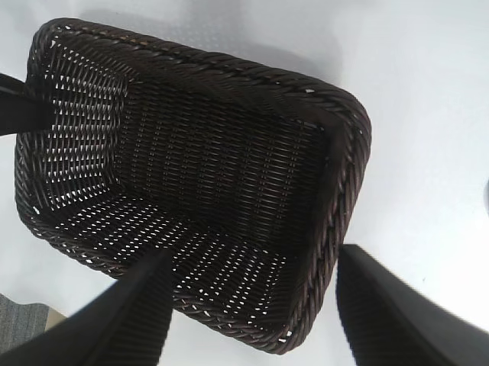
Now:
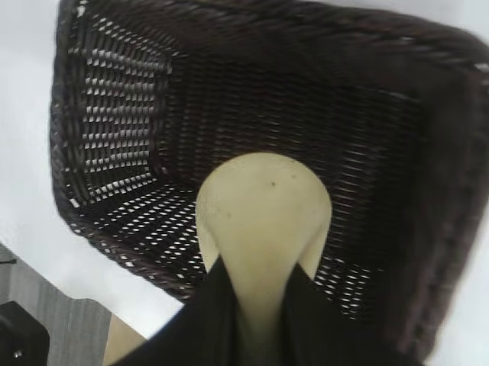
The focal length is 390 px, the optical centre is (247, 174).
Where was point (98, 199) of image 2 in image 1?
[57, 206]
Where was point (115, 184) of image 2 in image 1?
[74, 193]
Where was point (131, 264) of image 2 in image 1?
[91, 261]
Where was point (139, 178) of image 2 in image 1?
[95, 187]
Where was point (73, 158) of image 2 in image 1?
[37, 170]
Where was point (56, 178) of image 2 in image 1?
[20, 188]
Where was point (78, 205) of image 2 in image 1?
[39, 212]
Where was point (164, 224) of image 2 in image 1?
[120, 227]
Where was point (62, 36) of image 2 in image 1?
[34, 63]
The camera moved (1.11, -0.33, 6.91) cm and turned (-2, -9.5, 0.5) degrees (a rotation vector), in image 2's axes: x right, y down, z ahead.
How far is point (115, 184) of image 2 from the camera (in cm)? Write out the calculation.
Same point in image 1: (74, 193)
Lens distortion: small
With the camera's turn undone = (74, 193) rotated by (2, 9.5, -0.5) degrees = (147, 180)
Shift in x = 147 - 115 = 32 px
Pixels from centre = 147 - 247 = -100 px
Depth = (focal length * move right - pixels from centre * move ahead) / shift = (390 * 1.11 - (-100) * 6.91) / 32 = (432.9 - (-691)) / 32 = 1123.9 / 32 = 35.1 cm
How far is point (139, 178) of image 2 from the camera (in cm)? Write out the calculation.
Same point in image 1: (95, 187)
Lens distortion: small
With the camera's turn undone = (95, 187) rotated by (2, 9.5, -0.5) degrees = (166, 174)
Shift in x = 166 - 139 = 27 px
Pixels from centre = 166 - 247 = -81 px
Depth = (focal length * move right - pixels from centre * move ahead) / shift = (390 * 1.11 - (-81) * 6.91) / 27 = (432.9 - (-559.71)) / 27 = 992.61 / 27 = 36.8 cm
